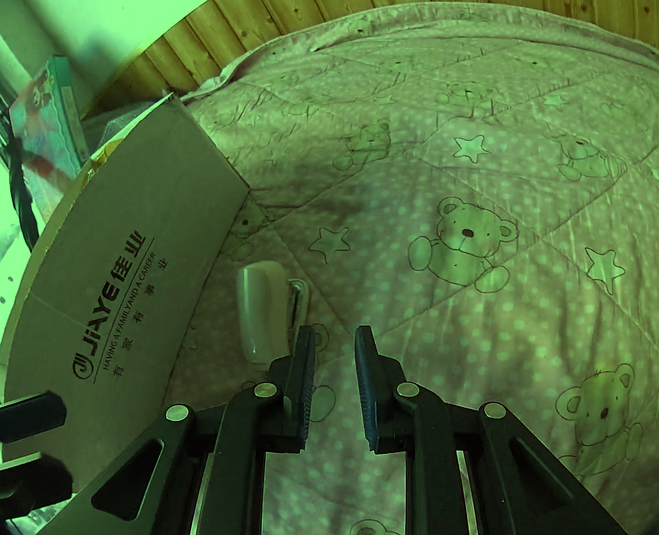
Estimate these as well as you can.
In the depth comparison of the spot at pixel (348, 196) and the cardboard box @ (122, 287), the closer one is the cardboard box @ (122, 287).
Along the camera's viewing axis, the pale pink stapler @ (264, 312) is 14.0 cm out.
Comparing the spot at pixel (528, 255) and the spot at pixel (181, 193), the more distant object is the spot at pixel (181, 193).
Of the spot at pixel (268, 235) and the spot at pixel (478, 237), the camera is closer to the spot at pixel (478, 237).
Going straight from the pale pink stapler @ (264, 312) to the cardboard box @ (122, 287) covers 10.4 cm.
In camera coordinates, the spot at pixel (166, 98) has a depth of 16.5 cm.
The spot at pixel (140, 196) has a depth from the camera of 16.1 cm.
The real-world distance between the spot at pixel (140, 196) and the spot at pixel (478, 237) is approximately 21.6 cm.
